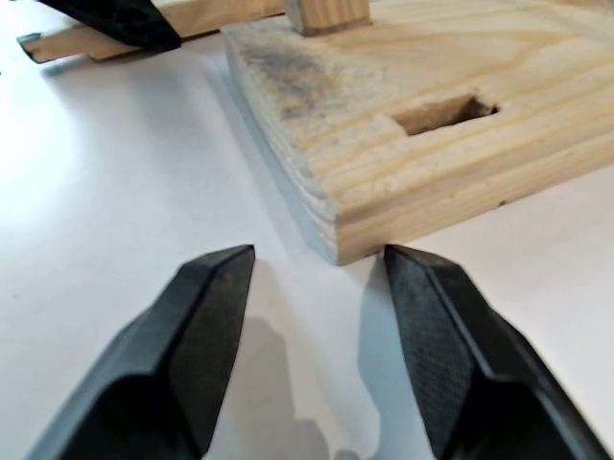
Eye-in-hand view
What's the range from the camera to the point at (282, 191)? (in cm) Leave out the unit. -> 12.4
Of the point at (295, 343) and the point at (230, 145), which has the smaller depth? -> point at (295, 343)
Report the depth difference of the point at (389, 53) with respect to the point at (345, 238). (in cm) Leave out the unit. -> 3.8
